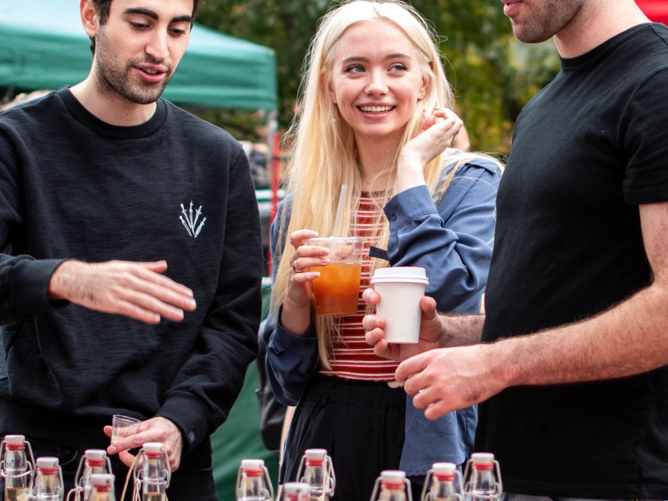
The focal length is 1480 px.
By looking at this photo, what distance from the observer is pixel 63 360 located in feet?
9.28

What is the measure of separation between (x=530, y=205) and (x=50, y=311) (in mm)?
945

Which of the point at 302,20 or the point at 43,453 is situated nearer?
the point at 43,453

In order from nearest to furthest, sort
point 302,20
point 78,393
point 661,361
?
point 661,361, point 78,393, point 302,20

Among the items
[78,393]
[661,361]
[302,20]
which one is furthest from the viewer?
[302,20]

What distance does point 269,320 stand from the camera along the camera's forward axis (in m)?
3.00

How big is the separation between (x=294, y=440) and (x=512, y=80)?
14.5 m

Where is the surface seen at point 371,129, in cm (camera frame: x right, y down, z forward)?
(8, -24, 293)

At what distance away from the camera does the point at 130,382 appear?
9.37 feet

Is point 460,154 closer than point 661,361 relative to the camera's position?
No

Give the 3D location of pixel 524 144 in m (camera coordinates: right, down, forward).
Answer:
(0.32, -0.18, 2.45)

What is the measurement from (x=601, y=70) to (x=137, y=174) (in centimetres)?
102

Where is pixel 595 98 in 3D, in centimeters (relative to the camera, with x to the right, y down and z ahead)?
(41, -24, 230)

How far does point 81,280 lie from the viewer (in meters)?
2.51

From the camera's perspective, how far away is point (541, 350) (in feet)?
7.05

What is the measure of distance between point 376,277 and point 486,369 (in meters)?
0.30

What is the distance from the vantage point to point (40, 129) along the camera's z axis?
2943mm

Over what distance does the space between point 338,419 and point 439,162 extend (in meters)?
0.54

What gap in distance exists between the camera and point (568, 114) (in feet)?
7.72

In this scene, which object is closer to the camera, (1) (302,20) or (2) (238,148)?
(2) (238,148)

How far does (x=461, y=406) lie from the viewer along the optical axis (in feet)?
7.06

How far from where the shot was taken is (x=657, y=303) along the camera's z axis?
2098 millimetres

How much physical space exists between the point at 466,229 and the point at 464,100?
521 inches
